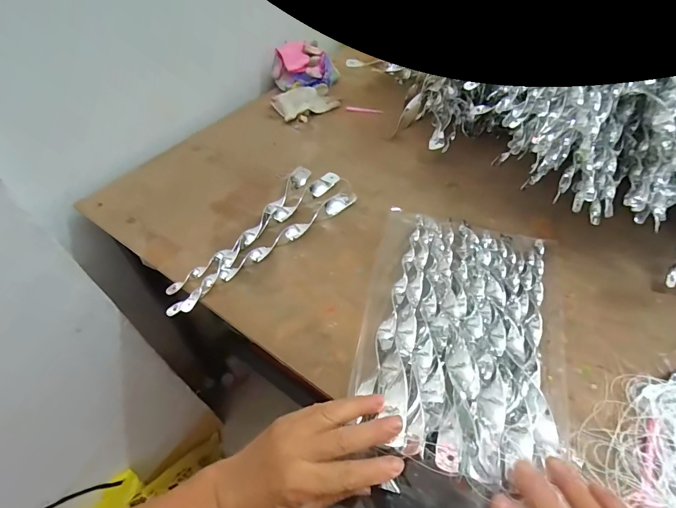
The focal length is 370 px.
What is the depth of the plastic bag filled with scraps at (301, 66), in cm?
79.6
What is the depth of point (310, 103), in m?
0.73
